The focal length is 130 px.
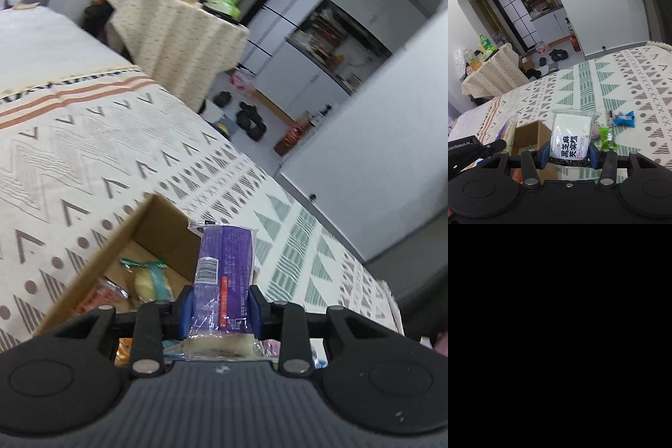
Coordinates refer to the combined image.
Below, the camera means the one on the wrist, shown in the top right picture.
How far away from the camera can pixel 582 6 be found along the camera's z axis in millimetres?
1009

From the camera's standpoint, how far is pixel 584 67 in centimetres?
57.4

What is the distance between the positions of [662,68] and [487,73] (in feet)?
3.400

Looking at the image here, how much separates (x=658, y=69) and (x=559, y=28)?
2.436 metres

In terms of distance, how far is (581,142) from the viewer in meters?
0.116

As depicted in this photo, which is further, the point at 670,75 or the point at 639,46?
the point at 639,46

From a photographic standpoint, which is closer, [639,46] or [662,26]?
[662,26]

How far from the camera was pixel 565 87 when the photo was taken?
1.796ft

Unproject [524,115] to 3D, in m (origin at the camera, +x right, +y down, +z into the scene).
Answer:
(-0.153, 0.016, 0.544)

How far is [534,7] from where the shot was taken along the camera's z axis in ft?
6.995

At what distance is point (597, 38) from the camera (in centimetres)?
128.8

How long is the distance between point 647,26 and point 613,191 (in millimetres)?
1749

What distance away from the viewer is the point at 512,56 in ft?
3.143

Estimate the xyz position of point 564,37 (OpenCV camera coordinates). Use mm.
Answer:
(71, -1540, 2348)

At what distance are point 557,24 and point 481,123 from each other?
2346mm

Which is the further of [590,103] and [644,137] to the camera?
[590,103]

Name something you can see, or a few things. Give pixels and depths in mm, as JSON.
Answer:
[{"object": "floor", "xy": [574, 55], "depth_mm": 1737}, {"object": "white black-sesame rice cake pack", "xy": [572, 136], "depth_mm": 119}, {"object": "box", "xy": [531, 136], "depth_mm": 363}, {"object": "green snack", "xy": [607, 139], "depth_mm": 275}, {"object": "patterned bedspread", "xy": [652, 96], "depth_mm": 312}, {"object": "blue snack", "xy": [624, 119], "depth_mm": 296}]

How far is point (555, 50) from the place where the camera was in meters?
1.947
